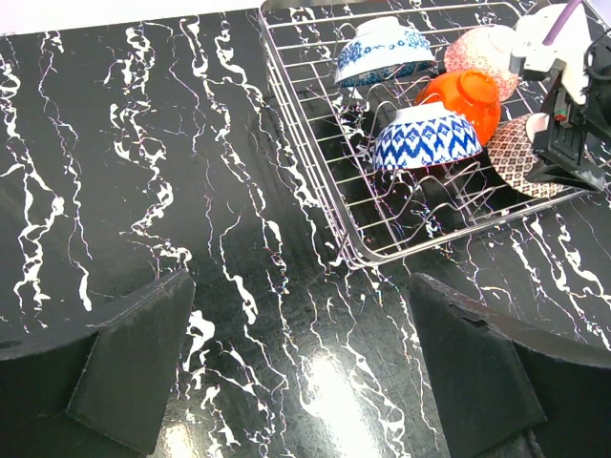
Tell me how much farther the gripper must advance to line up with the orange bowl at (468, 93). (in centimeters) 32.9 centimeters
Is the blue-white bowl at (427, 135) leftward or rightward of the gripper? Right
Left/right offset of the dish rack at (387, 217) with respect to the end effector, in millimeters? Right by 98 millimeters
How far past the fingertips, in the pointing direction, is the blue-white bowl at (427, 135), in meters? 0.223 meters
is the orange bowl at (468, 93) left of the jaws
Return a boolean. False
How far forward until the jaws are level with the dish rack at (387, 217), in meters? 0.226 meters
